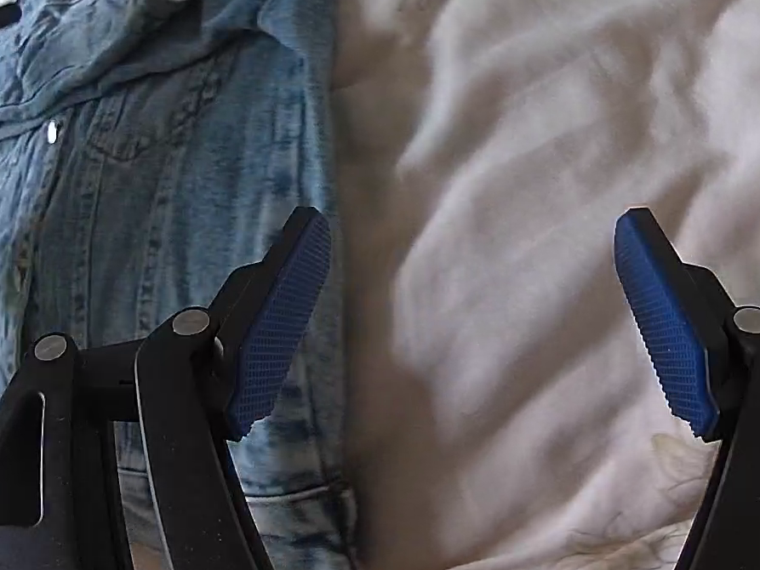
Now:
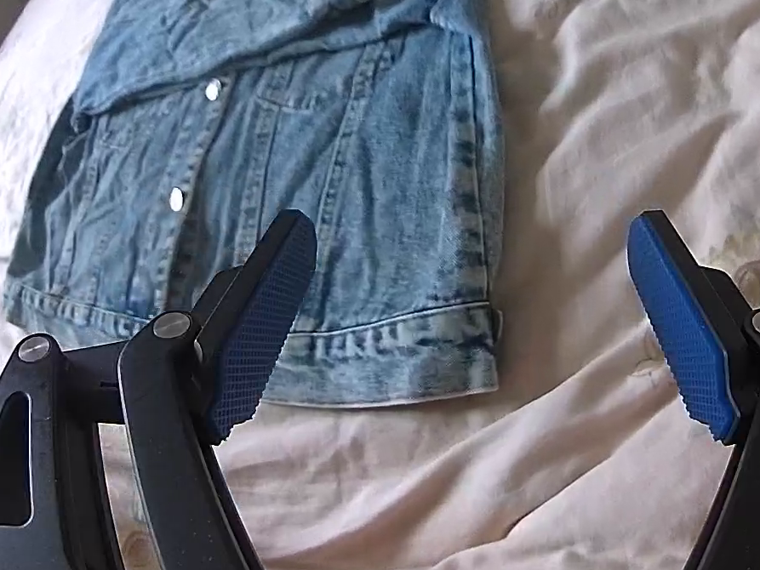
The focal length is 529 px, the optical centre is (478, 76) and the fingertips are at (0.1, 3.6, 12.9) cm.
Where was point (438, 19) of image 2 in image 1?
[266, 24]
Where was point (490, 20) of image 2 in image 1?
[336, 20]
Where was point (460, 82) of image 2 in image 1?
[285, 126]
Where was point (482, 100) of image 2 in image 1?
[311, 156]
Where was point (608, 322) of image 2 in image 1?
[512, 512]
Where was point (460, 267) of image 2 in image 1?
[273, 445]
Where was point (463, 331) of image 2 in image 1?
[292, 529]
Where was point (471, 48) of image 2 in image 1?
[303, 68]
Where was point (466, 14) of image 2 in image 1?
[299, 16]
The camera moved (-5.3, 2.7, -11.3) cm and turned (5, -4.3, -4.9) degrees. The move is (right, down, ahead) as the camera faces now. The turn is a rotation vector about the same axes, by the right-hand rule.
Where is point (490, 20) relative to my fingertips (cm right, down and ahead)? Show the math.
In image 1: (336, 20)
Lens distortion: small
Corrected for the turn = (336, 20) rotated by (-5, 4.3, 4.9) degrees = (382, 57)
Shift in x = 382 - 490 = -108 px
Pixels from centre = 382 - 478 = -96 px
Depth = (focal length × move right - pixels from centre × move ahead) / shift = (529 × (-5.3) - (-96) × (-11.3)) / (-108) = (-2803.7 - 1084.8) / (-108) = -3888.5 / (-108) = 36.0 cm
Right of the camera = (x - centre x) × depth / focal length = (490 - 478) × 36.0 / 529 = 0.8 cm
Down from the camera = (y - centre y) × depth / focal length = (20 - 76) × 36.0 / 529 = -3.8 cm
Offset = (right, down, depth) - fingertips = (0.8, -3.8, 36.0) - (0.1, 3.6, 12.9) = (0.7, -7.4, 23.1) cm
Is that point where the fingertips would close? no
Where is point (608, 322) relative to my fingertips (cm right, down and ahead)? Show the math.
In image 1: (512, 512)
Lens distortion: too large to triangulate
Estimated depth ≈ 21.6 cm
Right of the camera ≈ 5.9 cm
Down from the camera ≈ 11.2 cm
Offset = (right, down, depth) - fingertips = (5.9, 11.2, 21.6) - (0.1, 3.6, 12.9) = (5.8, 7.6, 8.7) cm
Is that point where the fingertips would close? no
